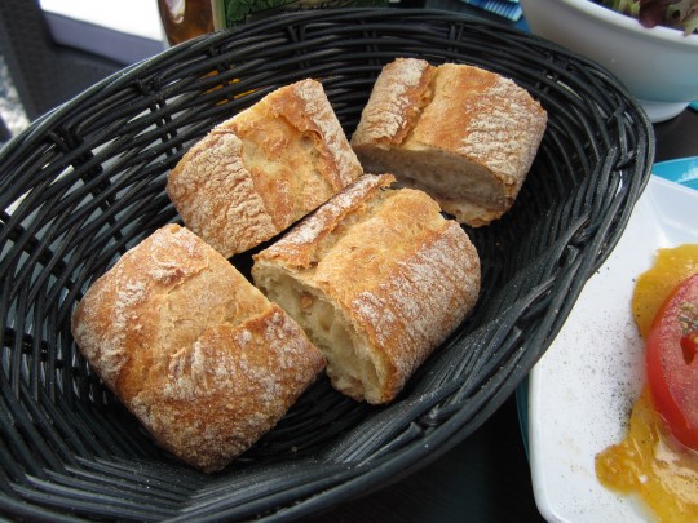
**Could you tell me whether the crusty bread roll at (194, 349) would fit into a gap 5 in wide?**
Yes.

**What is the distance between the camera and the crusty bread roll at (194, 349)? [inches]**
I'd say 11.3 in.

